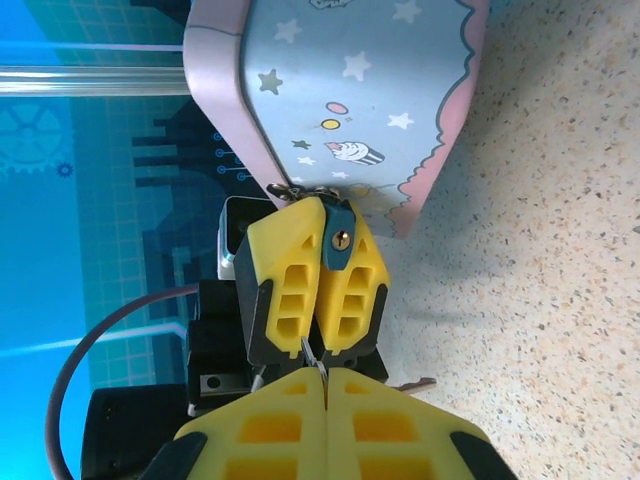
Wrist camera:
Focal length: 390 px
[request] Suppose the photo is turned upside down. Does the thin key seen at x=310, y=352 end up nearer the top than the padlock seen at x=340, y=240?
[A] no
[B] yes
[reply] B
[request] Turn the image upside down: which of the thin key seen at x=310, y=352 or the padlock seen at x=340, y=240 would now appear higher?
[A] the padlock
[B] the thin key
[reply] B
